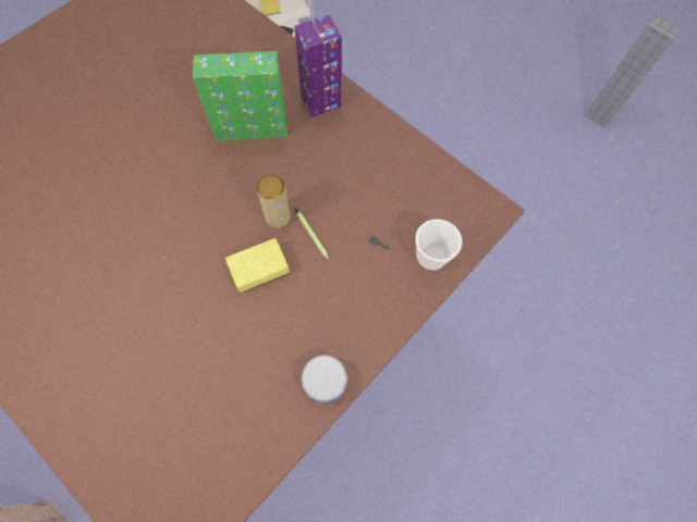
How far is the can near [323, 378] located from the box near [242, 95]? Close to 23.3in.
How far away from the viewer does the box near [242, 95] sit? 41.1in or so.
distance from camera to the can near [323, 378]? Its depth is about 37.1in.
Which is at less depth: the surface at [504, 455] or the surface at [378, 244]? Looks like the surface at [378, 244].
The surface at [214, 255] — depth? Depth: 42.1in.
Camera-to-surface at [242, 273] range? The surface at [242, 273] sits about 40.0in away.
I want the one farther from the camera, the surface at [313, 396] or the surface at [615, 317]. It's the surface at [615, 317].
